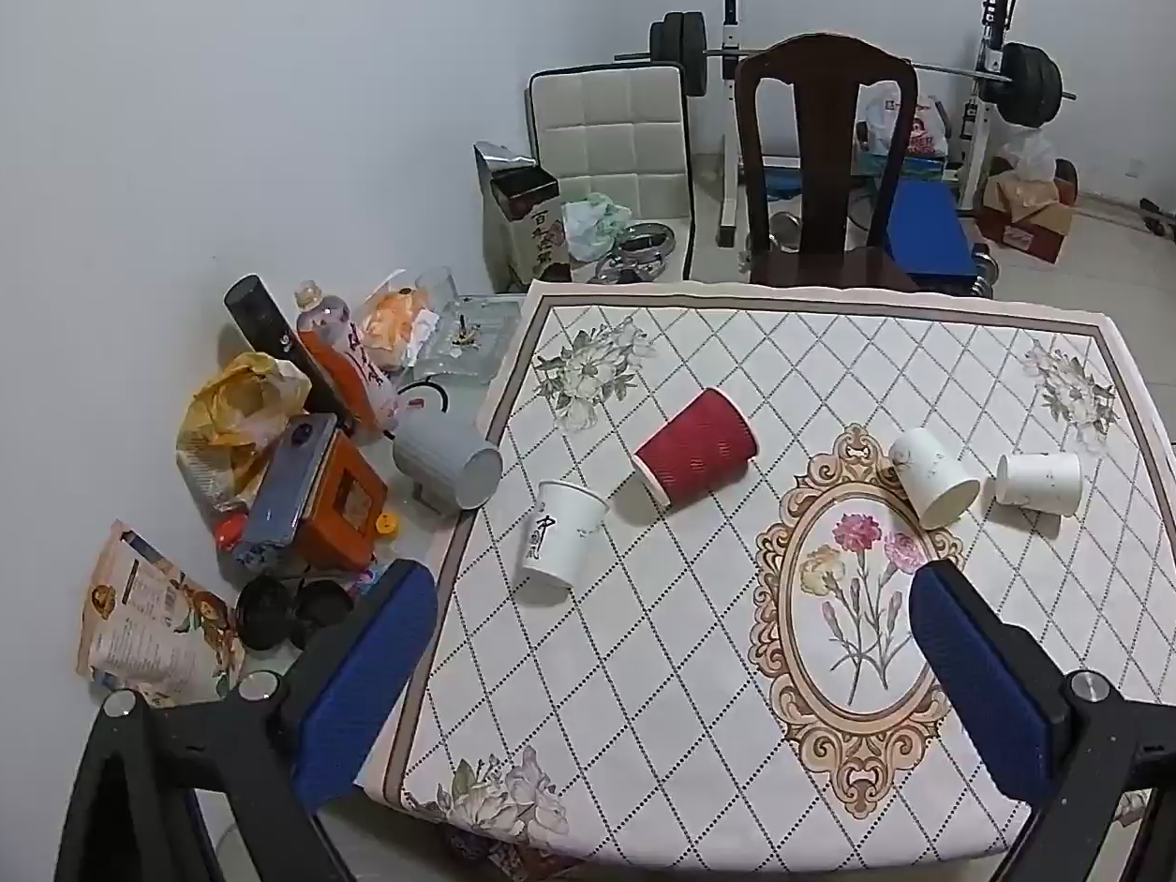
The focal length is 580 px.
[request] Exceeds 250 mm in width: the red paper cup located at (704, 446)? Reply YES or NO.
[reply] NO
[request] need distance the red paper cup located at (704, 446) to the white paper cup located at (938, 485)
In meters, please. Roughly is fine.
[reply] 0.23 m
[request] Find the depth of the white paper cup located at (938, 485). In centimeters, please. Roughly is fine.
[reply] 49 cm
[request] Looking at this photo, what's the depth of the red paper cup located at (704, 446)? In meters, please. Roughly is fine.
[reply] 0.54 m
